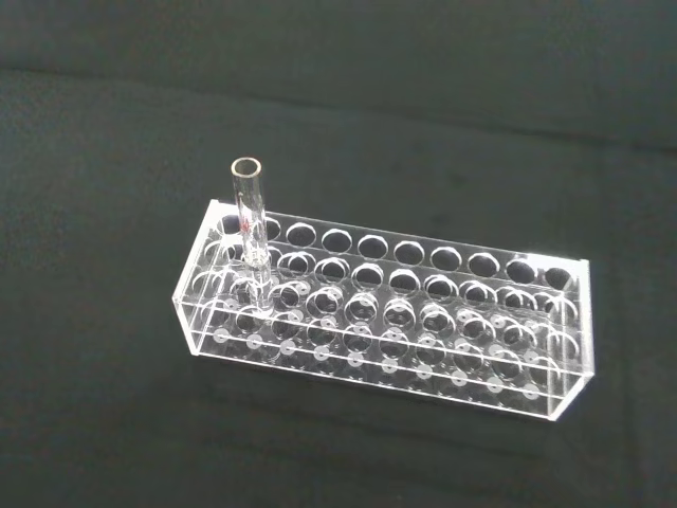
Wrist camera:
range to the rack at (392, 319):
42 centimeters.
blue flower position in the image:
Can't see any blue flower.
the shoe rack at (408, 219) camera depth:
Shoe rack not visible.
tube position in the image:
(252, 223)
